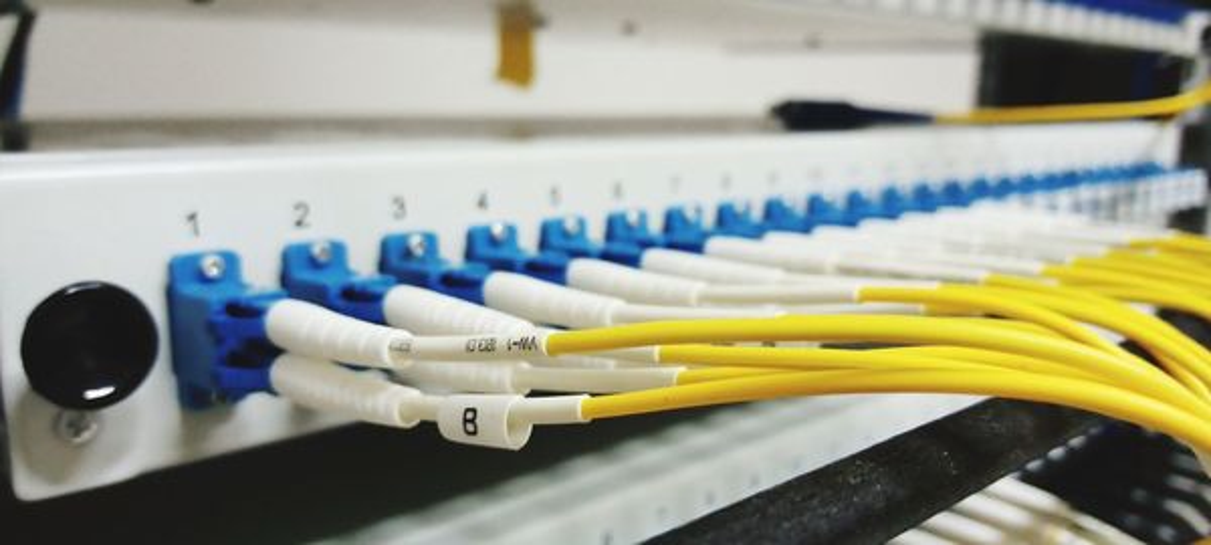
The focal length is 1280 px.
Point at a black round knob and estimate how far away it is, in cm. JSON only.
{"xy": [89, 346], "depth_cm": 17.0}
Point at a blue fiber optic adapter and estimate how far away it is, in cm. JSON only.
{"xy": [216, 330], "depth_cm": 17.5}
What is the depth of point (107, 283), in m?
0.17
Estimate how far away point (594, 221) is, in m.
0.24
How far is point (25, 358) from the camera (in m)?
0.16
